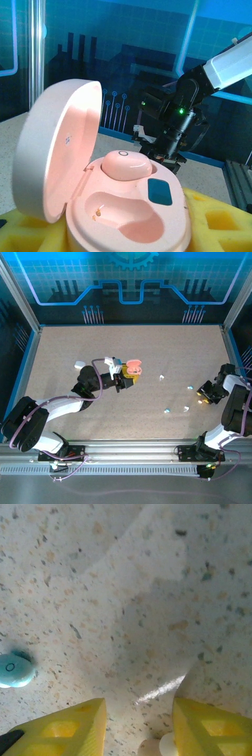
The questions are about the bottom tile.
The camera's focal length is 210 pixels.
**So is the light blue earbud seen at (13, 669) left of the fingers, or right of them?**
left

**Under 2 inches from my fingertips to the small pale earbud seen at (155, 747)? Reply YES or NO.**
YES

